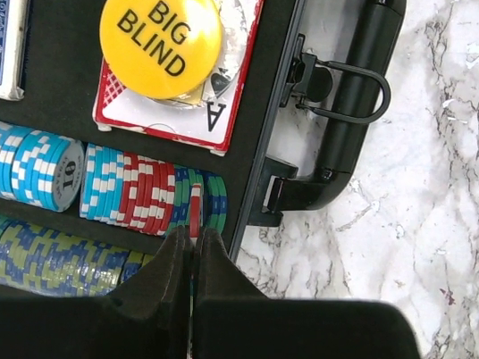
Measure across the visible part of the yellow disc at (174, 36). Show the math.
Real size: about 5.0 cm
Endpoints: (100, 36), (222, 36)
Size in the image = 222 - 100 = 122 px
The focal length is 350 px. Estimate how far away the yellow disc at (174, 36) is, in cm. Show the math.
Depth = focal length * real size / size in the image = 350 * 5.0 / 122 = 14.3 cm
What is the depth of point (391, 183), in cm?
22.0
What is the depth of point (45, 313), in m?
0.03
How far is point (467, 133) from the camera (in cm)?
20.9
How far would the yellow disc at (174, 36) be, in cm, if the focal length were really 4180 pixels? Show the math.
Depth = focal length * real size / size in the image = 4180 * 5.0 / 122 = 171.3 cm
